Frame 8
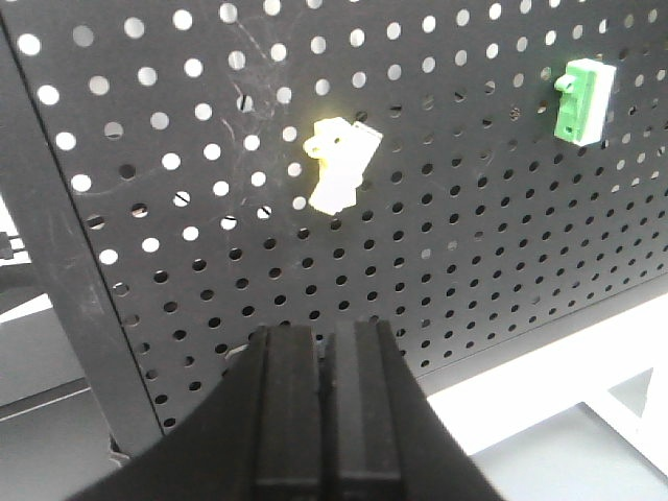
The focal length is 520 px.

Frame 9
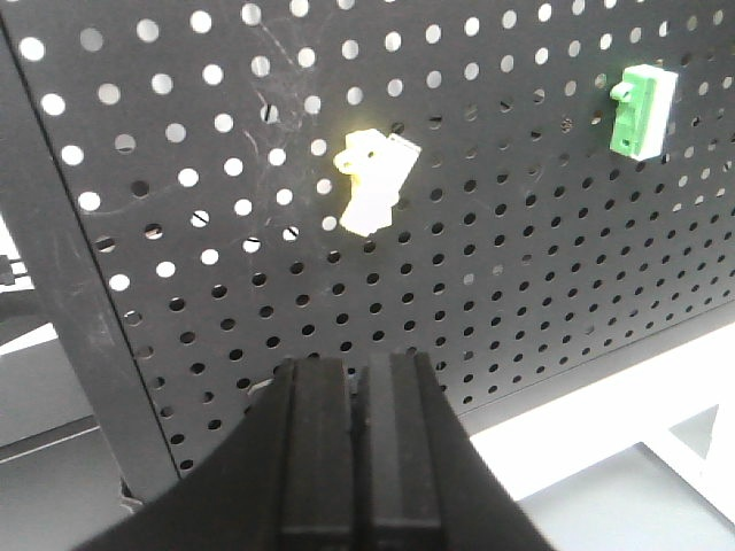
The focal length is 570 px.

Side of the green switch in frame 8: right.
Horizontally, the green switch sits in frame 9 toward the right.
